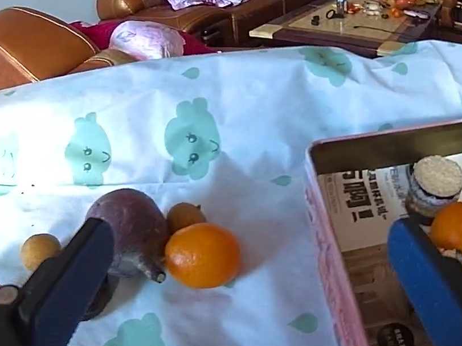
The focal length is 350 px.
Query: is the small orange at pixel 203,252 thinner than 2 centimetres across
Yes or no?
Result: No
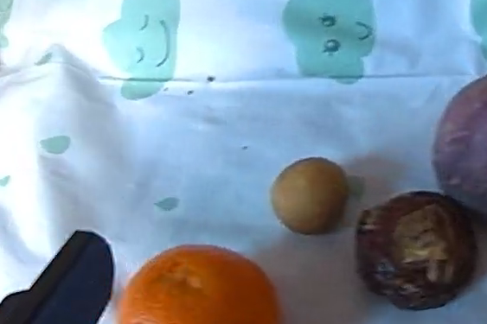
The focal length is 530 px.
Query: is the small brown round fruit at pixel 307,190 thinner than 4 centimetres across
Yes or no?
Result: Yes
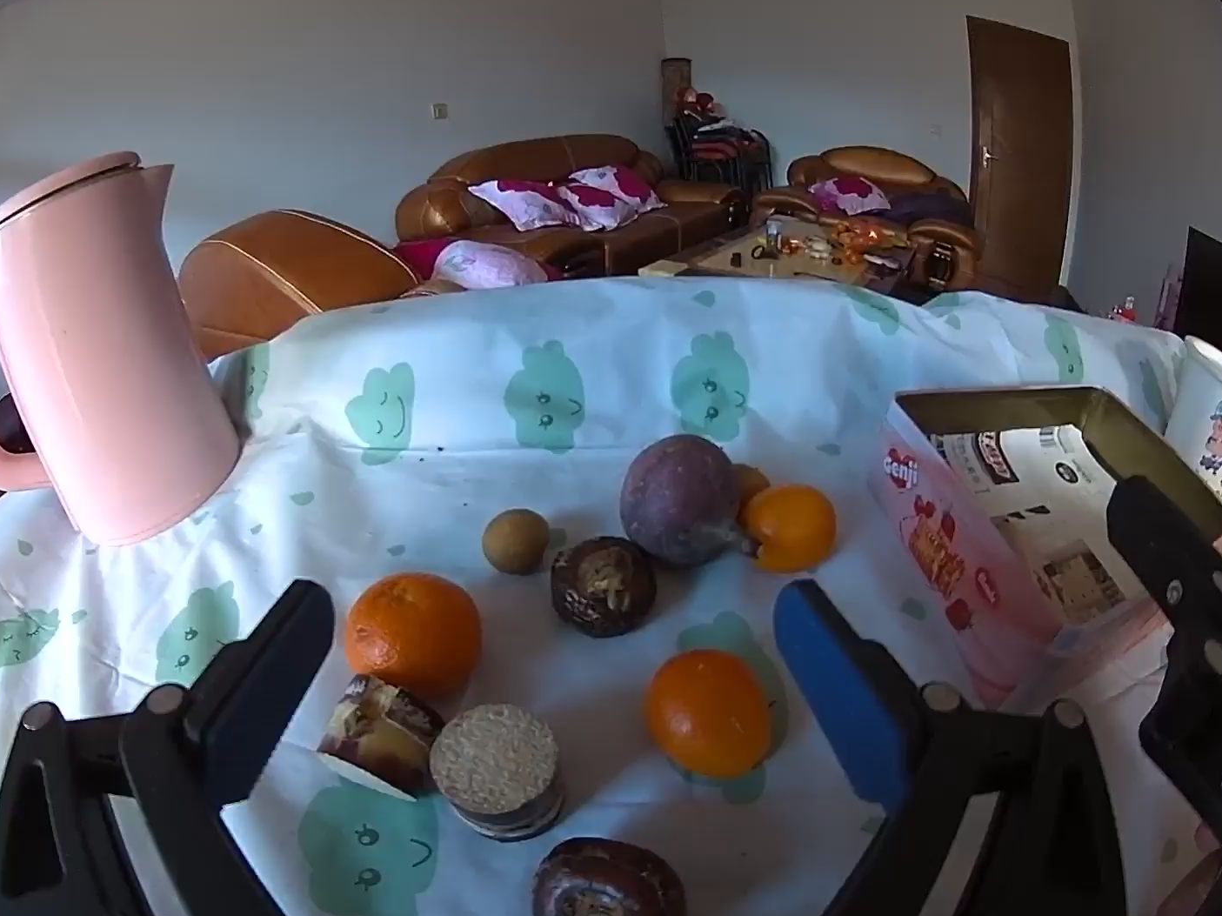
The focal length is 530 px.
Query: is the dark shell at pixel 603,582 thinner than 1.6 centimetres across
Yes or no?
Result: No
